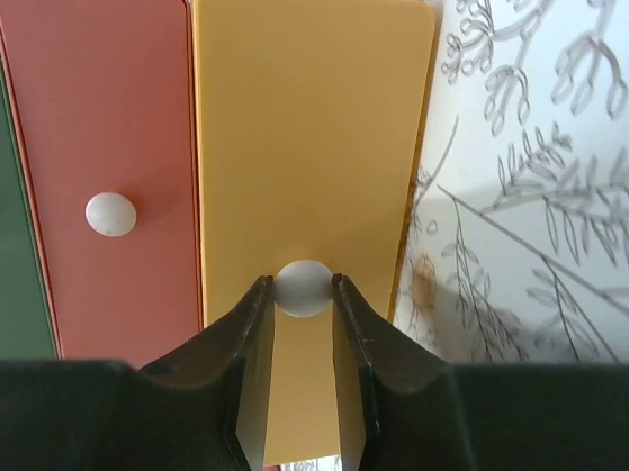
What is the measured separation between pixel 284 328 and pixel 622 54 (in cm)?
12.8

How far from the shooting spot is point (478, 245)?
0.373 ft

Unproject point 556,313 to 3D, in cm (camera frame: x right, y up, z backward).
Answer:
(4.8, -1.5, -8.8)

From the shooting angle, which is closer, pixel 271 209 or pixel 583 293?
pixel 583 293

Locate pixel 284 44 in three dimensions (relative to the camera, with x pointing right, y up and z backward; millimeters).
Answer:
(-9, 53, -122)

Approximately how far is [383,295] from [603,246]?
0.315ft

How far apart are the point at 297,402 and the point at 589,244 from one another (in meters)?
0.133

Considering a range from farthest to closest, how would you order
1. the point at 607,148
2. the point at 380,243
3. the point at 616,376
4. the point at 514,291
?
1. the point at 380,243
2. the point at 514,291
3. the point at 607,148
4. the point at 616,376

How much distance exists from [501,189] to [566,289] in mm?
29

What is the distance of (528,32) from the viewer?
93 millimetres

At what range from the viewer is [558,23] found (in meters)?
0.084

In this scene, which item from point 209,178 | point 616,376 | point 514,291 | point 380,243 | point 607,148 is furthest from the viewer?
point 380,243

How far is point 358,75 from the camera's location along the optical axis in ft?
0.425

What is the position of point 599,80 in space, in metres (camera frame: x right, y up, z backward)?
(0.049, 0.027, -0.076)

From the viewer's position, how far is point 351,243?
0.503ft

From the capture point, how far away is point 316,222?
0.484 ft

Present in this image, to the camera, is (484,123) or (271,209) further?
(271,209)

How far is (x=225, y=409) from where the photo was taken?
63 mm

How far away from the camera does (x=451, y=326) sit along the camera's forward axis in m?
0.128

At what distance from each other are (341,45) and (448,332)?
0.089 metres

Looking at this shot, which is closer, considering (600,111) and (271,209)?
(600,111)

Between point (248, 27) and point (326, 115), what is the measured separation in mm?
33

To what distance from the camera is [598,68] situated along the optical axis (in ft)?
0.249
